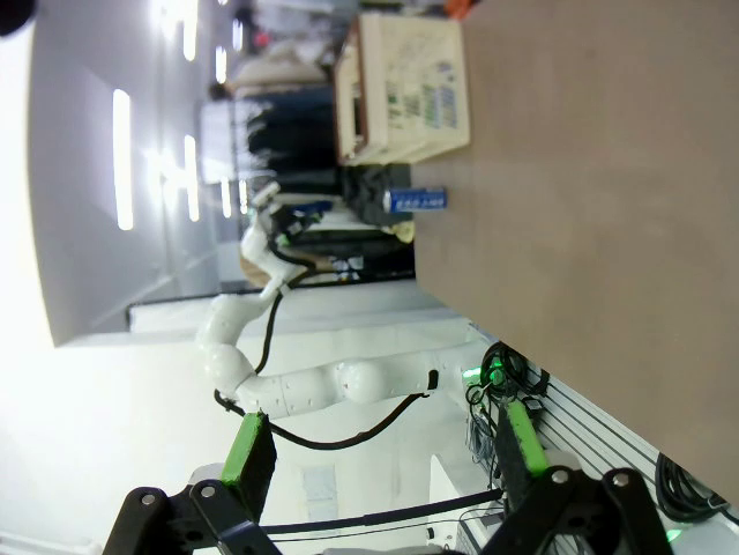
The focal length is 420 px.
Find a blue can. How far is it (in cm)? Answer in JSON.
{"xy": [398, 199], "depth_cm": 82.3}
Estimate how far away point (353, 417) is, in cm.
168.5
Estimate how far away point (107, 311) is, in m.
1.867
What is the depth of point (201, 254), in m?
2.876
